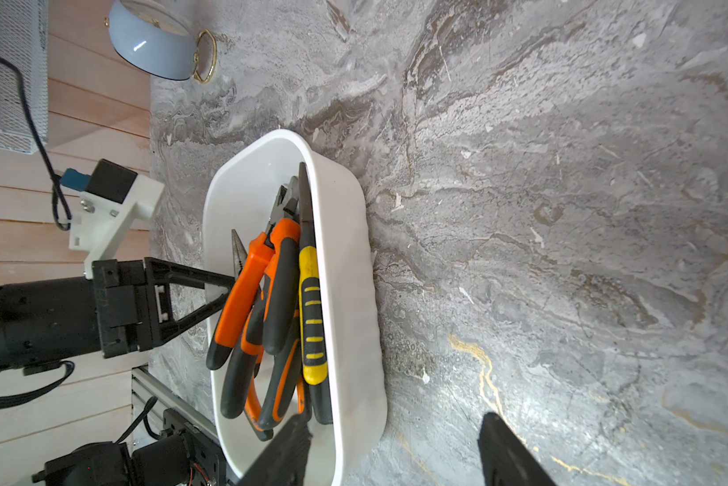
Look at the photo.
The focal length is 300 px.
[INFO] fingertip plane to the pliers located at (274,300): 10.4 cm
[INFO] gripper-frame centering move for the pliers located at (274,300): left 8.4 cm, down 2.2 cm
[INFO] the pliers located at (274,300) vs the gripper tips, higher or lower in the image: higher
